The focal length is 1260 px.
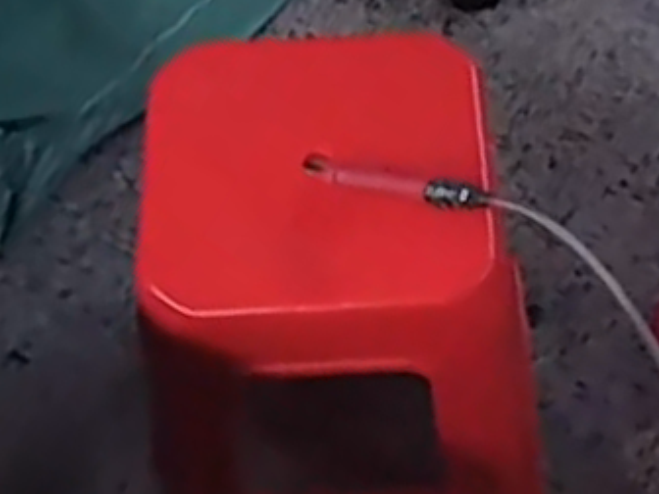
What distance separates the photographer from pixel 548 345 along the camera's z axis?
1.529 m

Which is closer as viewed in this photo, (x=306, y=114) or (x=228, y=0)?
(x=306, y=114)

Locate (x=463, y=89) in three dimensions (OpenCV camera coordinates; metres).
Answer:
(0.120, -0.141, 1.129)

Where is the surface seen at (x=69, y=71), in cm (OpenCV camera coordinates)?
(-35.9, -24.3, 181.1)

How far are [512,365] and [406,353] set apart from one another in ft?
0.493

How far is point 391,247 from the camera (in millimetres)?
1034

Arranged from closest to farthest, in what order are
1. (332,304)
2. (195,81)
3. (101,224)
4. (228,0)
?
(332,304), (195,81), (101,224), (228,0)

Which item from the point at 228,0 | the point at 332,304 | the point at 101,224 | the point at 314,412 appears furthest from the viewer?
the point at 228,0

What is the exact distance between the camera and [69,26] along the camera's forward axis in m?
1.846

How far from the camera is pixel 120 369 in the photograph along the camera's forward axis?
5.131 feet

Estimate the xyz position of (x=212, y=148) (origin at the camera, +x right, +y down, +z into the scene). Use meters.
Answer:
(-0.103, -0.088, 1.143)

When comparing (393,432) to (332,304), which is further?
(393,432)

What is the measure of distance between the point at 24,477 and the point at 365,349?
574 mm

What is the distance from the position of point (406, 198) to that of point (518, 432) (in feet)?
1.075

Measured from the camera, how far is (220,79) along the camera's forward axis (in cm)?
117.1

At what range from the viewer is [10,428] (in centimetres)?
151.6

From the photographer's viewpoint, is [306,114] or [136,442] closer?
[306,114]

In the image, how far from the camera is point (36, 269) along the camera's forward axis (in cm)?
163.4

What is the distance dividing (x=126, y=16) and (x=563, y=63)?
2.053 ft

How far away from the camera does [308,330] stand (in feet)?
3.416

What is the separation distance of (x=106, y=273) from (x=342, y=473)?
401mm

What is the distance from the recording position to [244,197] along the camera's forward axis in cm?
110.5

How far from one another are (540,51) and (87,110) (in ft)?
2.099
